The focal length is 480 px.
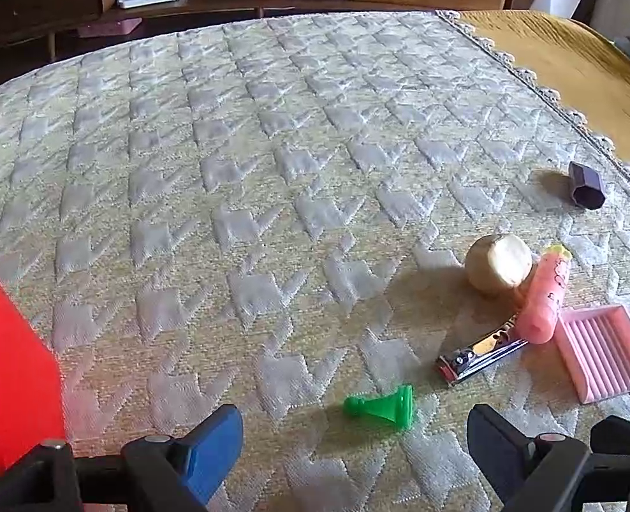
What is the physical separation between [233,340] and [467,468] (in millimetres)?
107

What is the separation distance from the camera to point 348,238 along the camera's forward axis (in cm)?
23.5

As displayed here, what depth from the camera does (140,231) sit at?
238 millimetres

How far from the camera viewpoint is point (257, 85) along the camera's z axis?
33.8cm

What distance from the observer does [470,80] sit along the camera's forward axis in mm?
355

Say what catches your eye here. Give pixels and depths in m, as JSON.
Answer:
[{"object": "quilted mat", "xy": [233, 160], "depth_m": 0.276}, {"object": "red box", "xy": [13, 372], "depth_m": 0.136}, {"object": "metal nail clipper", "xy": [479, 352], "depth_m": 0.183}, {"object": "green chess pawn", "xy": [383, 408], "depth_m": 0.167}, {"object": "pink tube", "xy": [545, 294], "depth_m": 0.187}, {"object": "pink ridged scoop", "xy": [604, 352], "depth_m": 0.186}]

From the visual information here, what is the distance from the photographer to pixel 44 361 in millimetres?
169

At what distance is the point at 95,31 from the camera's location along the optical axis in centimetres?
156.1

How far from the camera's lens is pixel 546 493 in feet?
0.22

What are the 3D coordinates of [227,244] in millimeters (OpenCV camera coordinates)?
(-43, -6, 232)

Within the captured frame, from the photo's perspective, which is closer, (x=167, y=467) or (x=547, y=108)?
(x=167, y=467)

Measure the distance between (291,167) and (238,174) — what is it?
0.099ft

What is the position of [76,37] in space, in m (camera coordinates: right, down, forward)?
(-0.952, -0.876, 1.585)

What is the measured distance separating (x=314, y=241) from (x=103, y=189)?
0.13 m

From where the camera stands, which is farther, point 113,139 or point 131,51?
point 131,51

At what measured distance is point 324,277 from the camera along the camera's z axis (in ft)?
0.72

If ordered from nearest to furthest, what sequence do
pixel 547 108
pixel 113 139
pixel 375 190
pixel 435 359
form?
pixel 435 359 < pixel 375 190 < pixel 113 139 < pixel 547 108

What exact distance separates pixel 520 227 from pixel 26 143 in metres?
0.33
